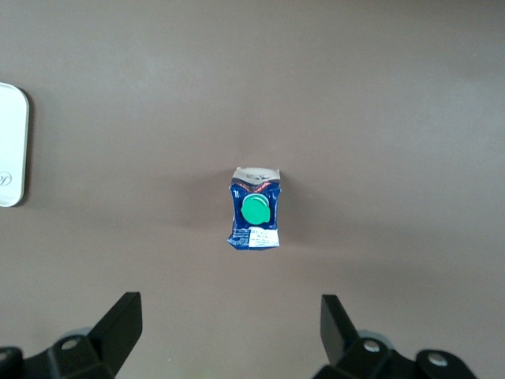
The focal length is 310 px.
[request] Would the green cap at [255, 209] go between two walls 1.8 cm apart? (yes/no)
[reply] No.
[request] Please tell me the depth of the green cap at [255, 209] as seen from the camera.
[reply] It's 34.7 cm away.
